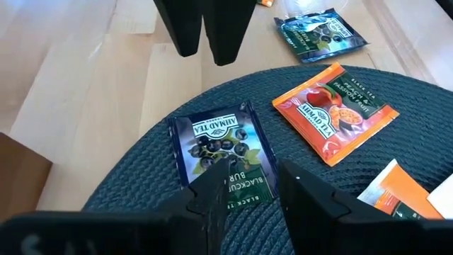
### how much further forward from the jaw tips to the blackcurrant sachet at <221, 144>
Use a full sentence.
To be level with the blackcurrant sachet at <221, 144>, the gripper must still advance 0.049 meters.

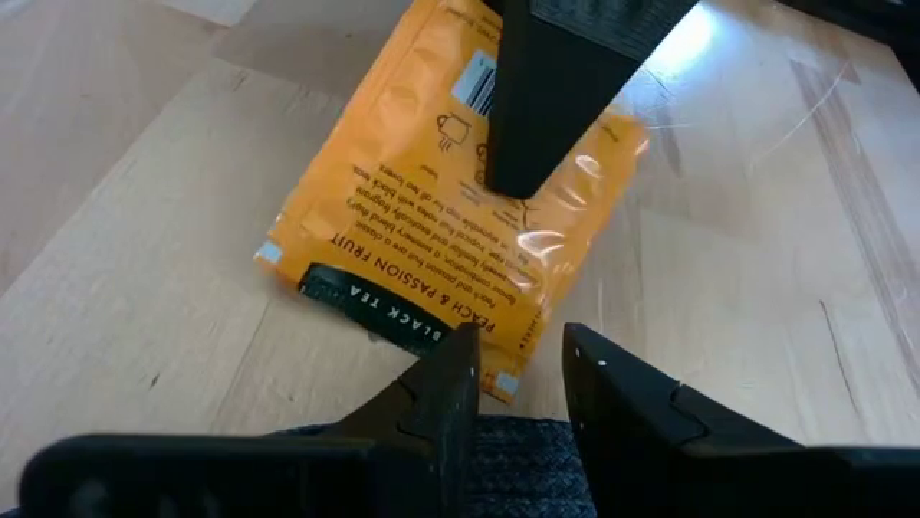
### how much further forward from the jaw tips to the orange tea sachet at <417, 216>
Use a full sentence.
To be level with the orange tea sachet at <417, 216>, the gripper must still advance 0.011 meters.

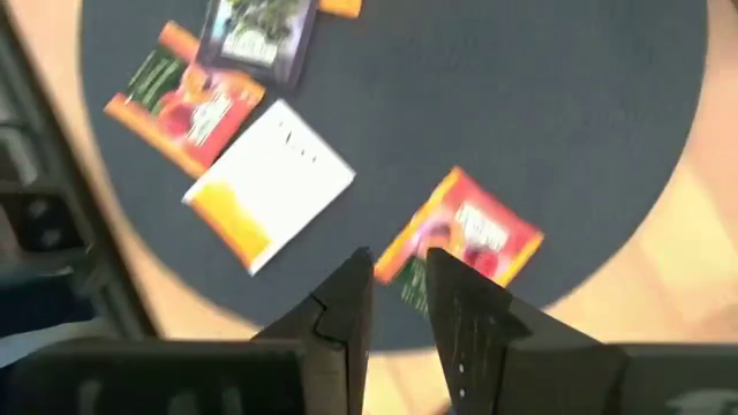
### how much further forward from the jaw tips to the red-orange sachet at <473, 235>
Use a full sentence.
To be level with the red-orange sachet at <473, 235>, the gripper must still advance 0.099 meters.

